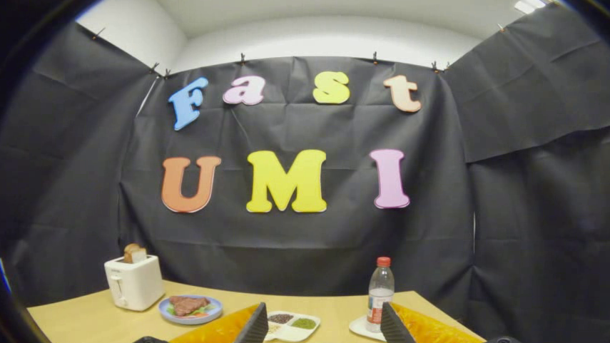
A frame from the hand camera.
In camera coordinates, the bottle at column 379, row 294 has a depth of 41cm.
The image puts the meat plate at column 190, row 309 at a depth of 45cm.
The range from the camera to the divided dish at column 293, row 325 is 44cm.
